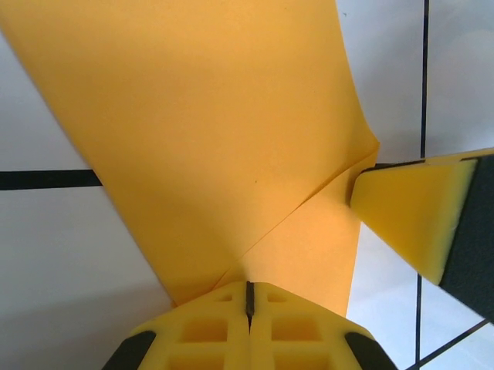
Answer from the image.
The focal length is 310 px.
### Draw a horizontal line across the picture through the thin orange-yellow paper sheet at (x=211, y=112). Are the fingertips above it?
no

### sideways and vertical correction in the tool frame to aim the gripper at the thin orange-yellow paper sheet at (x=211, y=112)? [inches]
left: 0.4 inches, up: 2.1 inches

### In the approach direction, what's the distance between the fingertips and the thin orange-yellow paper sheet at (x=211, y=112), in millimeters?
19 millimeters

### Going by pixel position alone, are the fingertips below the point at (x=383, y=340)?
no

